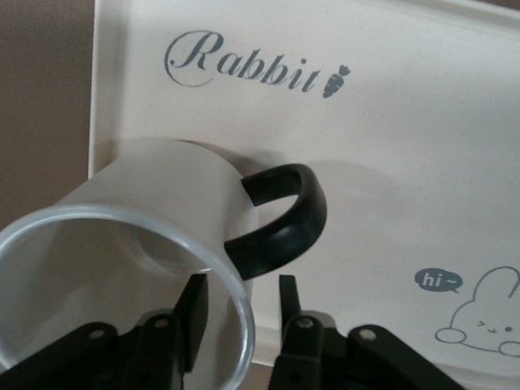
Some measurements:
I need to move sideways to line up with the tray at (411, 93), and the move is 8.0cm to the right.
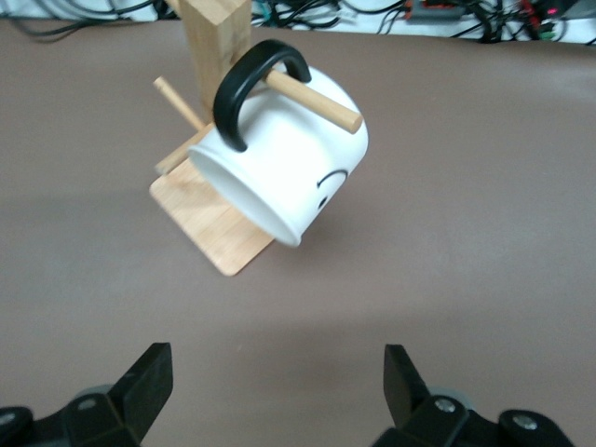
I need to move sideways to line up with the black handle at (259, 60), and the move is 1.0cm to the left.
